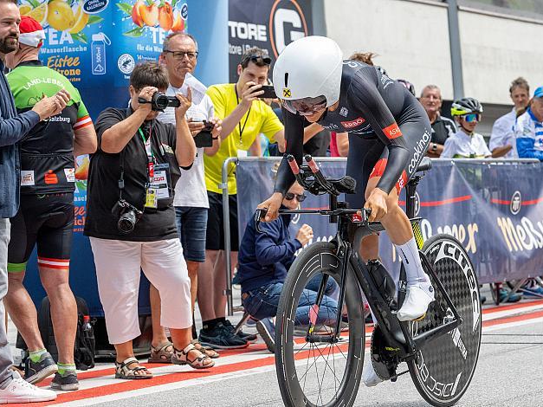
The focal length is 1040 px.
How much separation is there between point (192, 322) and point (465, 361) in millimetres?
2463

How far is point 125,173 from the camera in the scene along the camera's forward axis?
7045mm

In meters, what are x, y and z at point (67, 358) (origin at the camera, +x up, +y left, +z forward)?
(-0.98, 1.28, 6.52)

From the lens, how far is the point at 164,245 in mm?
7139

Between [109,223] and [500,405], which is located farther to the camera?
[109,223]

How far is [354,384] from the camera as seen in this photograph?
5.06 metres

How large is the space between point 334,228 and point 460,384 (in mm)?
3573

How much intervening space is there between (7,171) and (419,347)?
254 centimetres

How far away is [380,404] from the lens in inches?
225

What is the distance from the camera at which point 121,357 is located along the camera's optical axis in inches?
273

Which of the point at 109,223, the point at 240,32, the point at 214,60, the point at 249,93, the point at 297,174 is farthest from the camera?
the point at 240,32

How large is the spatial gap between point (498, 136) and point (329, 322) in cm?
822

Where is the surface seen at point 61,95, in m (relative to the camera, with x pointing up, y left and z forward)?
(0.64, 1.25, 6.20)

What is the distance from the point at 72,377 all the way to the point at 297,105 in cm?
255

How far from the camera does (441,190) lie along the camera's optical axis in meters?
10.0

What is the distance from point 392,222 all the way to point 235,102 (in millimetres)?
3763

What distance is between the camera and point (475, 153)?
1125 centimetres

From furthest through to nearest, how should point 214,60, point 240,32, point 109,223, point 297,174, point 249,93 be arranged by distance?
point 240,32
point 214,60
point 249,93
point 109,223
point 297,174

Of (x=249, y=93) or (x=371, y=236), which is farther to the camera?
(x=249, y=93)

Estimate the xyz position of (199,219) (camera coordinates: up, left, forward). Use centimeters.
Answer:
(-12, 55, 799)

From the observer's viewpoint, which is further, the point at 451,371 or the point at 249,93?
the point at 249,93

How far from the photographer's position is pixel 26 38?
6599mm

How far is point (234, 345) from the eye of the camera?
820cm
